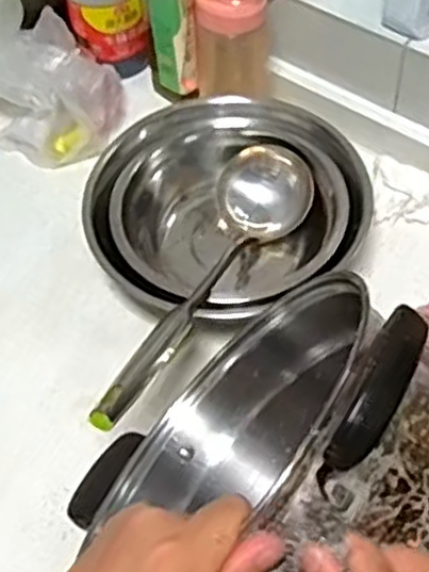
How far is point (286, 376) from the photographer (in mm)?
594

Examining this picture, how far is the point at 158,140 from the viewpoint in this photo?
0.742m

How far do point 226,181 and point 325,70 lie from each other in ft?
0.514

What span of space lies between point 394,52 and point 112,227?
0.309 metres

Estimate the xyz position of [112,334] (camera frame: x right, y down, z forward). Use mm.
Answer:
(-88, 42, 712)

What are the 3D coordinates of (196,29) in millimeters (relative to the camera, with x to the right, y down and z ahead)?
(-18, -248, 760)

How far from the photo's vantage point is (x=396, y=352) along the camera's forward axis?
34.6 cm

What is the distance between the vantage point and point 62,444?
65.3cm

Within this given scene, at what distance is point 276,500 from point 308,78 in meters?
0.537

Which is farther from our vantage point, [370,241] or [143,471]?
[370,241]

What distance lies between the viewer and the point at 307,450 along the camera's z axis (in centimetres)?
37.5

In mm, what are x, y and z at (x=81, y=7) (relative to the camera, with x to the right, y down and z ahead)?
(-139, -290, 827)

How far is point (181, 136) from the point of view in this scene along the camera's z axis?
742 mm

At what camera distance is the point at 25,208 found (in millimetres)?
799

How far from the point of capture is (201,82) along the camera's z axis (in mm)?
812

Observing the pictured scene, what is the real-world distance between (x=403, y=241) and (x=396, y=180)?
0.060 m

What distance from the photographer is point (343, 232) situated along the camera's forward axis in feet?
2.284

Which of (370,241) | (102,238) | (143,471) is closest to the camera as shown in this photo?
(143,471)

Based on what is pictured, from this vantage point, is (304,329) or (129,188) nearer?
(304,329)

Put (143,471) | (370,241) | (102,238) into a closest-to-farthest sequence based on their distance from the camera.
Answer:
(143,471)
(102,238)
(370,241)

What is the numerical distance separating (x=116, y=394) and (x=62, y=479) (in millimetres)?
140

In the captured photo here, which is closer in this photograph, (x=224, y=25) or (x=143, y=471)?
(x=143, y=471)

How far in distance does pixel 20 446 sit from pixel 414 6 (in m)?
0.496
